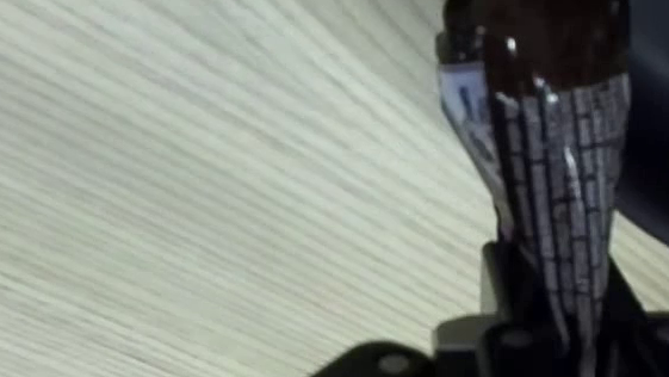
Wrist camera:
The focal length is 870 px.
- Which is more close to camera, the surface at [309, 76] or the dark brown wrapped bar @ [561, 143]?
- the dark brown wrapped bar @ [561, 143]
